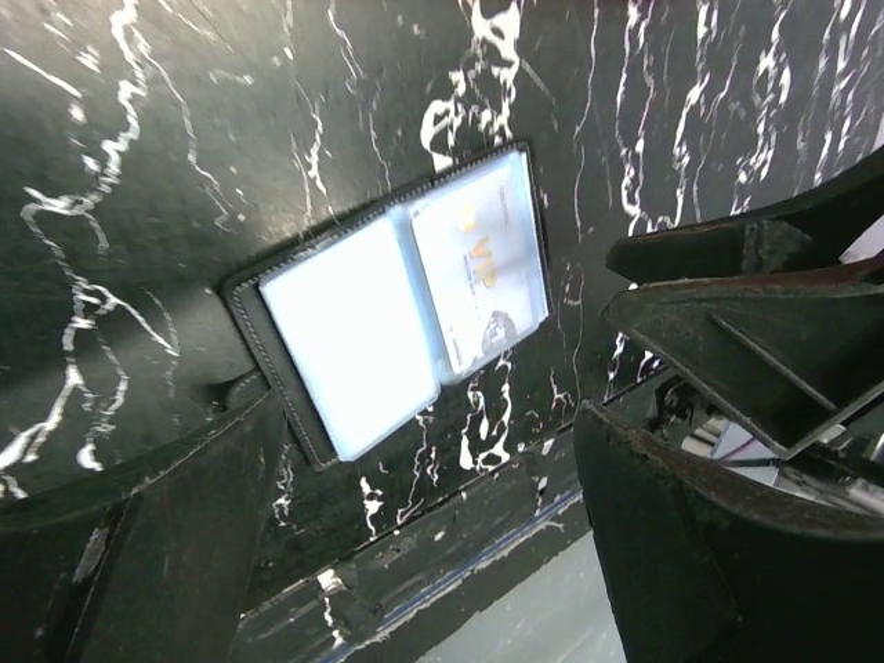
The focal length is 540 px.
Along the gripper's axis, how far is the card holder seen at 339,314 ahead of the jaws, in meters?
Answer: About 0.068 m, forward only.
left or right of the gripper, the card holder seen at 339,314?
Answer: Confirmed: left.
